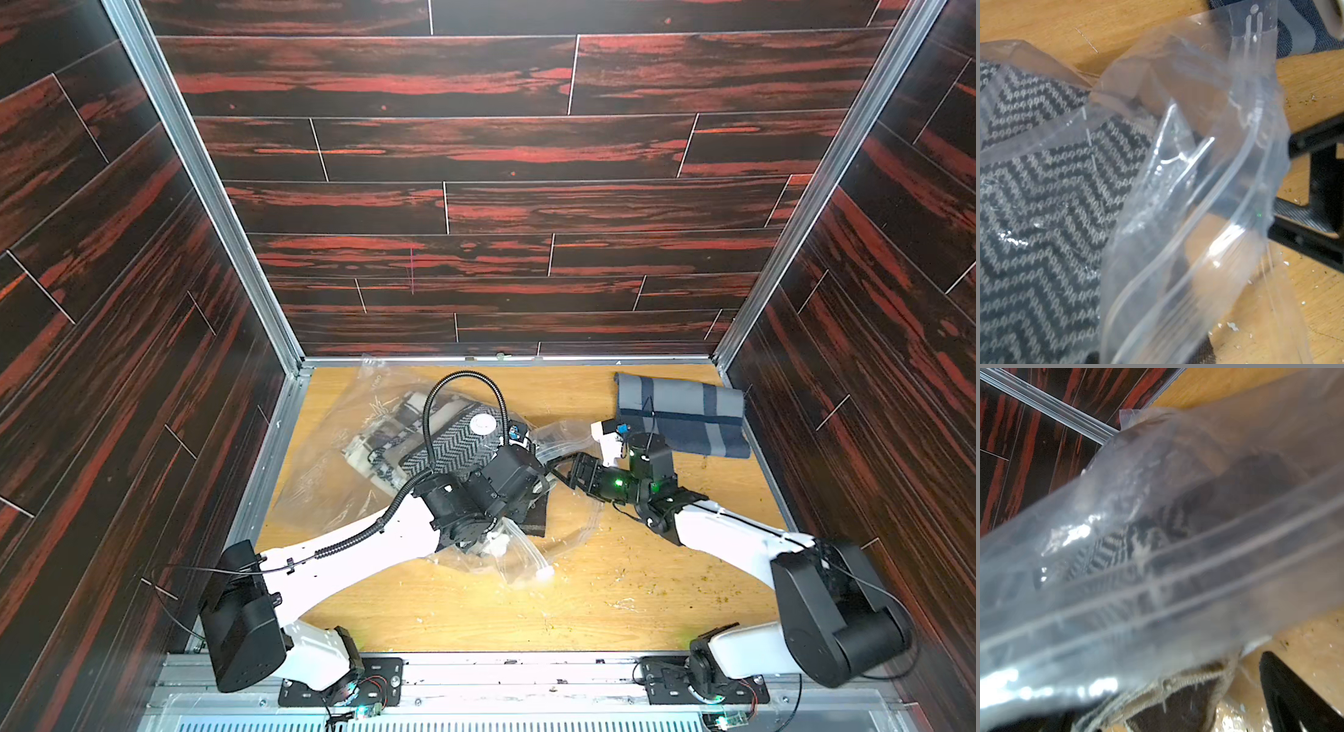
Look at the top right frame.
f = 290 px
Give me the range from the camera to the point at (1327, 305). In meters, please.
0.317m.
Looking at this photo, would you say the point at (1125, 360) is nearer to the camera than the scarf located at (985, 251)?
Yes.
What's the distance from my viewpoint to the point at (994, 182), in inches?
5.6in.
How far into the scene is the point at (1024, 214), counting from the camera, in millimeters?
140mm.
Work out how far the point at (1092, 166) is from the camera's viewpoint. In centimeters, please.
15.4cm.
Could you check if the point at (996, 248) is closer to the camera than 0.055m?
No.
